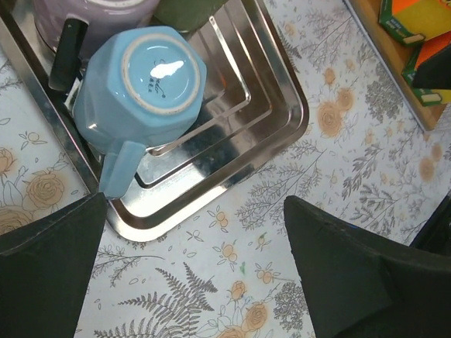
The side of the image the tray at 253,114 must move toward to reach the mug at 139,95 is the left.
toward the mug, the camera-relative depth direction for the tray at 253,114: closer
